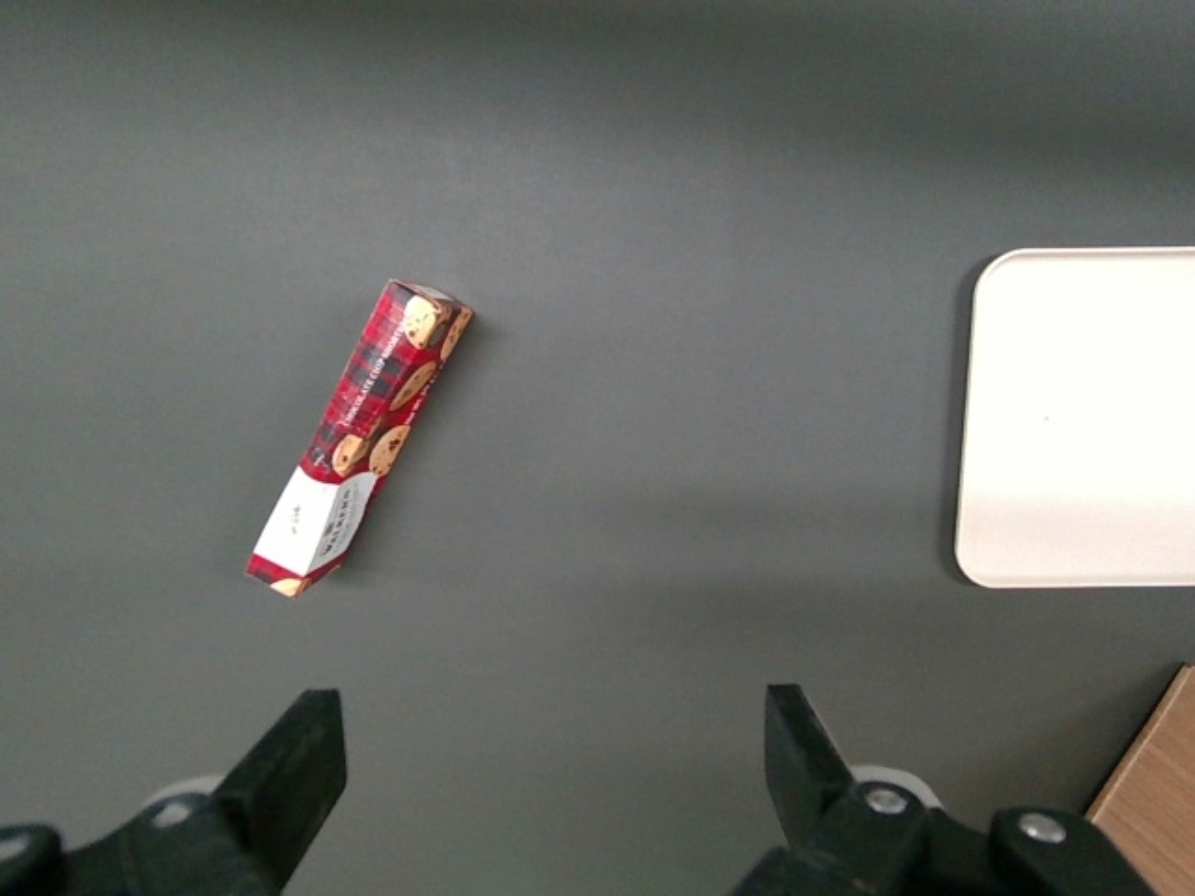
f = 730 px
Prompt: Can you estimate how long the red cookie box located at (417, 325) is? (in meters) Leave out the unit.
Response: 0.224

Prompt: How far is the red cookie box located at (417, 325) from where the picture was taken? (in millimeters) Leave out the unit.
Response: 444

